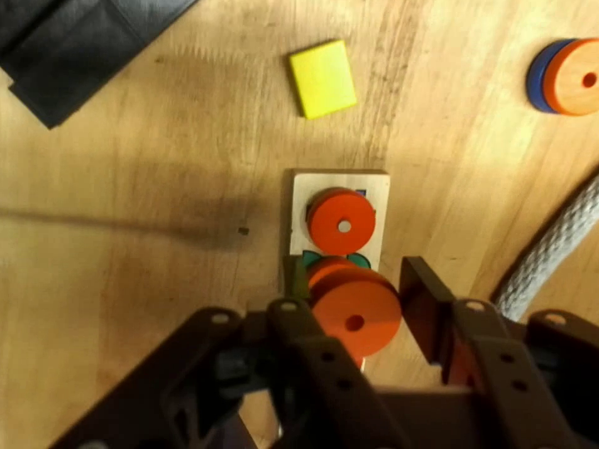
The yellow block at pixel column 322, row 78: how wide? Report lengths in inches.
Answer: 1.1
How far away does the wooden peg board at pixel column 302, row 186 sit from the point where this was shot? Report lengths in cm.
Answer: 24.6
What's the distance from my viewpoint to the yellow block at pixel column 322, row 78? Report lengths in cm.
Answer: 22.9
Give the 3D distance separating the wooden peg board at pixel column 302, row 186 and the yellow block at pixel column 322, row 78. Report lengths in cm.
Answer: 5.5
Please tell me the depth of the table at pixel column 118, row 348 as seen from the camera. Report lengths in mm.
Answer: 293
